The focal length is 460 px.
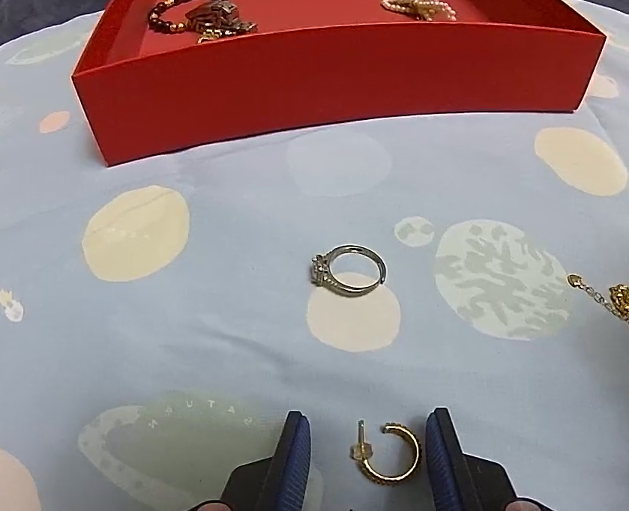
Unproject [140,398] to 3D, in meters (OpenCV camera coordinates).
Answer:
(-0.054, 0.042, 0.130)

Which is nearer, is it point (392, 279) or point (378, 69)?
point (392, 279)

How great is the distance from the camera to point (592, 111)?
0.716 feet

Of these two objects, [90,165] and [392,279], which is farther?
[90,165]

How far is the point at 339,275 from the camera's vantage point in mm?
154

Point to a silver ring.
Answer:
(347, 271)

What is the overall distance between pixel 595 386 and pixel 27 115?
0.311m

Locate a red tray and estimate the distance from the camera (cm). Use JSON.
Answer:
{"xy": [337, 97], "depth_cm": 19.1}

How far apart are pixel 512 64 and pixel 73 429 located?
0.737 ft

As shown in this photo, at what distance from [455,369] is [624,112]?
0.658 feet

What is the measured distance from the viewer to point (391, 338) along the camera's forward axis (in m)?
0.139

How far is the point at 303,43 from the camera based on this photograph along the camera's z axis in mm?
167

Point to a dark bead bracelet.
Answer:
[189, 12]

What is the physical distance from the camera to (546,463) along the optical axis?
0.111 metres

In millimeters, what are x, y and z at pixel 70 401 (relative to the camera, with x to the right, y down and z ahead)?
(-80, 44, 129)

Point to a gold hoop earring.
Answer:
(388, 452)

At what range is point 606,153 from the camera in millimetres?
195

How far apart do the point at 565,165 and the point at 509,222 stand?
53mm

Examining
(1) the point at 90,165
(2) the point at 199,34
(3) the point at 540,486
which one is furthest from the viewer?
(2) the point at 199,34

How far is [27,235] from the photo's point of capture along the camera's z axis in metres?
0.173

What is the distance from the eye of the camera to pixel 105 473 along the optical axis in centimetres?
11.5
